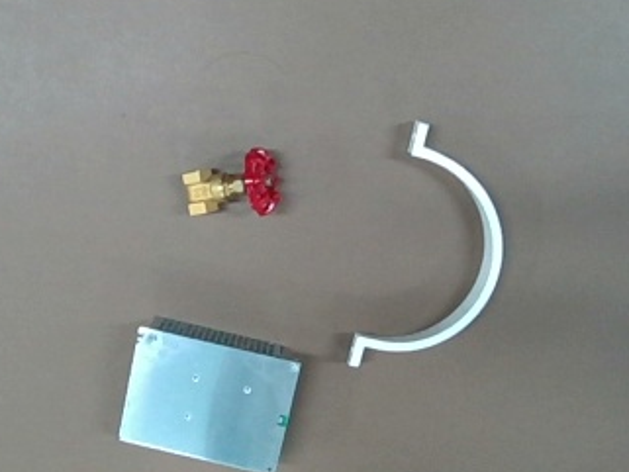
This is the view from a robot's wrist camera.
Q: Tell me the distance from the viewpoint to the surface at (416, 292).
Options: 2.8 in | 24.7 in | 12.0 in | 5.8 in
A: 24.7 in
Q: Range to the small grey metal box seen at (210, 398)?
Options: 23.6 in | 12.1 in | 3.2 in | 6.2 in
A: 23.6 in
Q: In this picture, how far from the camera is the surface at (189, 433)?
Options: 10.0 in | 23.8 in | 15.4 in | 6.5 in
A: 23.8 in
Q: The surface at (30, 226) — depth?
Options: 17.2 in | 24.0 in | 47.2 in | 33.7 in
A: 24.0 in
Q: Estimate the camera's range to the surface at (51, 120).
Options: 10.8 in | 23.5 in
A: 23.5 in
